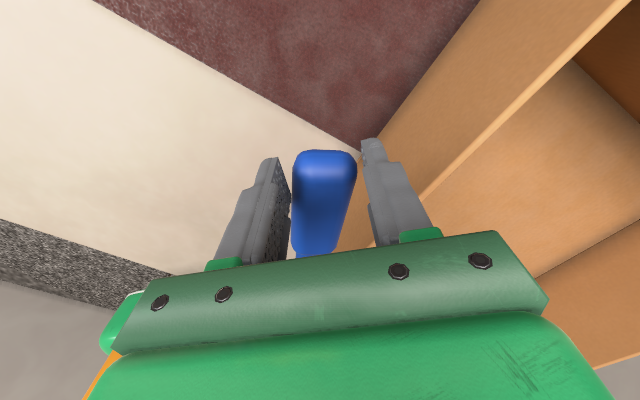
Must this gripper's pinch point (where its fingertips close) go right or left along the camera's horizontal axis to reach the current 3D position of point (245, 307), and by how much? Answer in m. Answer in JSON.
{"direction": "left", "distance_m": 0.020}

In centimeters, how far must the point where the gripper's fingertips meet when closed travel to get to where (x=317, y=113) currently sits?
25.0

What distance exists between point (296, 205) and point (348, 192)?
0.110 ft

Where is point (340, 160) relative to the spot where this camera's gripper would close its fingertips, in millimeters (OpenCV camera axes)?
(9, -4, -11)

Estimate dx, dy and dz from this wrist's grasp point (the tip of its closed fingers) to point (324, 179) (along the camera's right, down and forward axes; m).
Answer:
(0.000, 0.007, -0.011)

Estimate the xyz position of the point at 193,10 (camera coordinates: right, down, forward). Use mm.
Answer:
(-149, -224, 308)

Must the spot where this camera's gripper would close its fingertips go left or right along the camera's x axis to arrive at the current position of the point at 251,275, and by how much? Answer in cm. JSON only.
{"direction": "left", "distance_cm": 2.0}

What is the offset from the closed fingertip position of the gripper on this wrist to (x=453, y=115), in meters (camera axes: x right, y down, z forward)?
(0.125, -0.063, 0.096)

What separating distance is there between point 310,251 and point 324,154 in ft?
0.284

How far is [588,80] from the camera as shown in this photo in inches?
13.53

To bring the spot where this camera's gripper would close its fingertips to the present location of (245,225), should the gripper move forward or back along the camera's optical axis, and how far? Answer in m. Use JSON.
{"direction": "back", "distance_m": 0.051}

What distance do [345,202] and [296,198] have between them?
0.030 metres

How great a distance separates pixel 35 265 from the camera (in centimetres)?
176.7

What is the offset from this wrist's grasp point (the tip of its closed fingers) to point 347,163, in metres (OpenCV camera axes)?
(0.013, -0.002, -0.010)

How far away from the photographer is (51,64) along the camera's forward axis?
35.4 cm

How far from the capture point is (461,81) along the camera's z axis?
0.260 meters

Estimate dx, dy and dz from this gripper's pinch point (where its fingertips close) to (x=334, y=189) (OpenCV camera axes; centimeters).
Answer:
(0.6, 1.2, -0.6)

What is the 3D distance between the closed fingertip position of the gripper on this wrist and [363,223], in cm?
17.8

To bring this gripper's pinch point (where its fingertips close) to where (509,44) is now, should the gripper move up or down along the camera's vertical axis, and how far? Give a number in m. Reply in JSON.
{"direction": "up", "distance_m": 0.114}

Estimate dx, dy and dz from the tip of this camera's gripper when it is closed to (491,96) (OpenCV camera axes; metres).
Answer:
(0.138, -0.067, 0.061)
